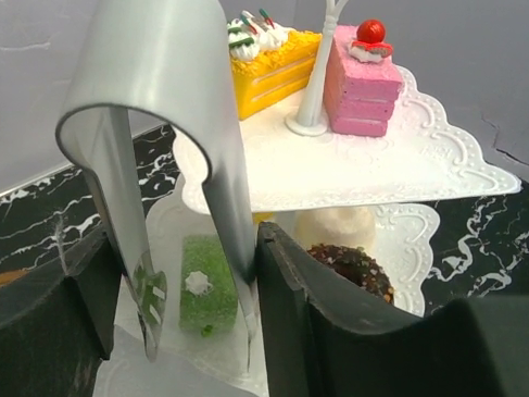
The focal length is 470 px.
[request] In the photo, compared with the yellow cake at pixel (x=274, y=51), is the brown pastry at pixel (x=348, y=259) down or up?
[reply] down
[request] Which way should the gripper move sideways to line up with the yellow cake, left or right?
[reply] right
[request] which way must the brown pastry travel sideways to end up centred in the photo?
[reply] left
